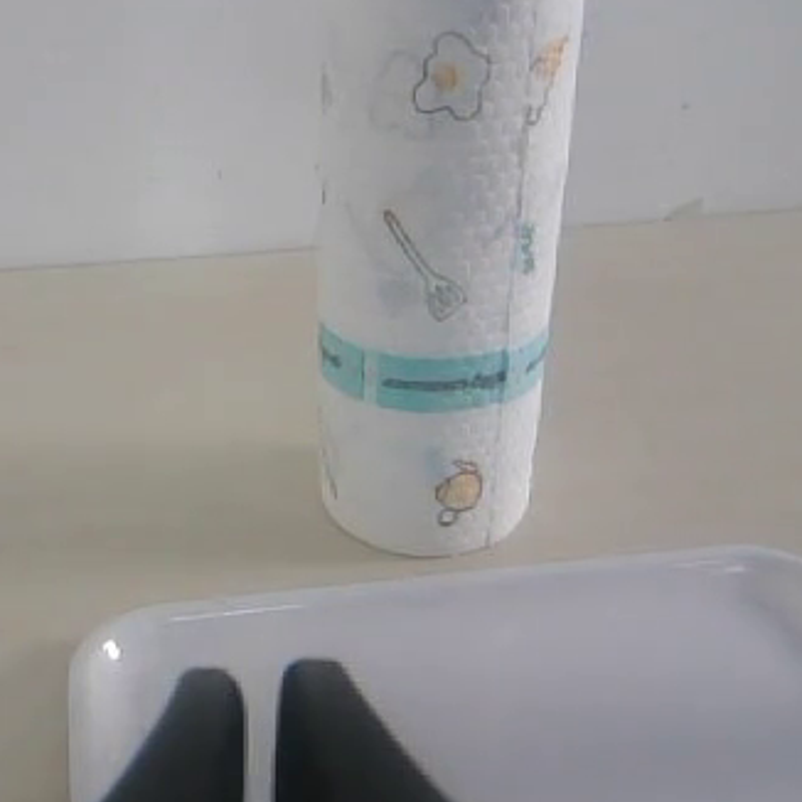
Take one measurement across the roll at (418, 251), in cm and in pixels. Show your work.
Real size ~ 7.9 cm
Endpoints: (319, 250), (557, 254)
Size in pixels = sqrt((557 - 319)**2 + (254 - 250)**2) = 238 px
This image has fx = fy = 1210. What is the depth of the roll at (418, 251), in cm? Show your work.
Distance from the camera = focal length * real size / size in pixels = 1210 * 7.9 / 238 = 40.2 cm
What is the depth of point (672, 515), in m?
0.461
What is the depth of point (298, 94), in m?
0.634
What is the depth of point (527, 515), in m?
0.463
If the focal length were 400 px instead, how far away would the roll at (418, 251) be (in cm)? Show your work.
Distance from the camera = focal length * real size / size in pixels = 400 * 7.9 / 238 = 13.3 cm
